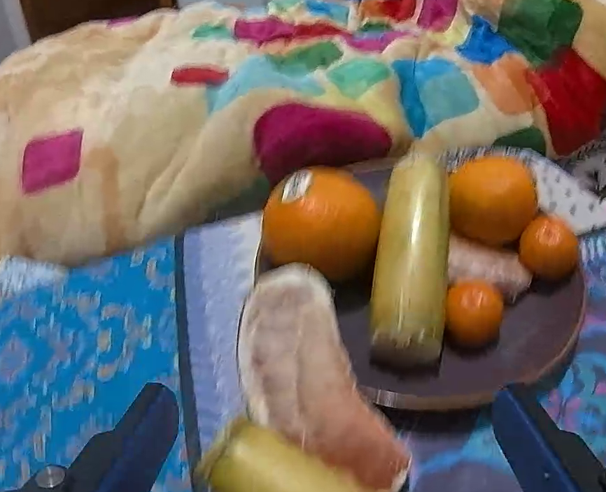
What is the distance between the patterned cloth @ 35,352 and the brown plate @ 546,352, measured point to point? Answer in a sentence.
The Euclidean distance from the patterned cloth @ 35,352 to the brown plate @ 546,352 measures 31 centimeters.
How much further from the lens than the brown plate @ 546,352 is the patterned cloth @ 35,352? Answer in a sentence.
Along the optical axis, the patterned cloth @ 35,352 is offset behind the brown plate @ 546,352 by 5 centimeters.
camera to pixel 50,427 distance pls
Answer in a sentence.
The image puts pixel 50,427 at a depth of 20 centimeters.
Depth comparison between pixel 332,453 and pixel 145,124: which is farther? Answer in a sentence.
Comparing pixel 332,453 with pixel 145,124, the object at greater depth is pixel 145,124.
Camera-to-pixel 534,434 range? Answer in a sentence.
From the lens, pixel 534,434 is about 8 centimeters away.
